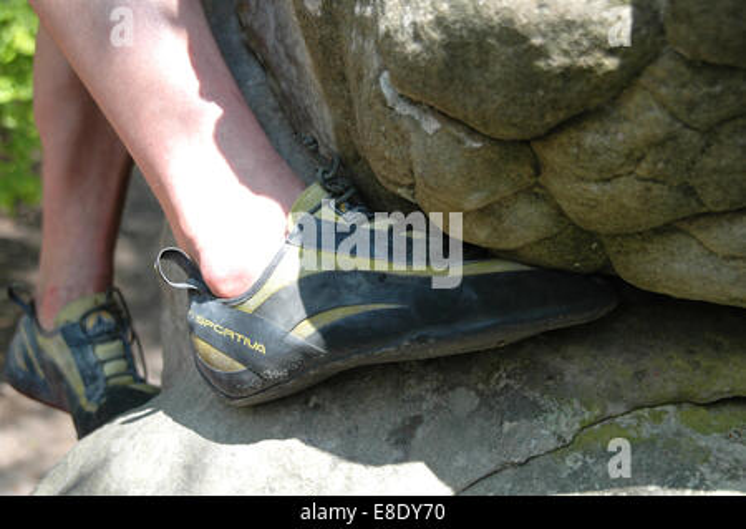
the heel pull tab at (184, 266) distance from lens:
77.1 cm
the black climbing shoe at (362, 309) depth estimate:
71.7 cm
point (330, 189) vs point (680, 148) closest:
Point (680, 148)
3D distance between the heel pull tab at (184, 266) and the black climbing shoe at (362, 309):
12.6 cm
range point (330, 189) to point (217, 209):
7.0 cm
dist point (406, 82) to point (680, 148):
14.7 cm
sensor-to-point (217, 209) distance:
74.9 cm
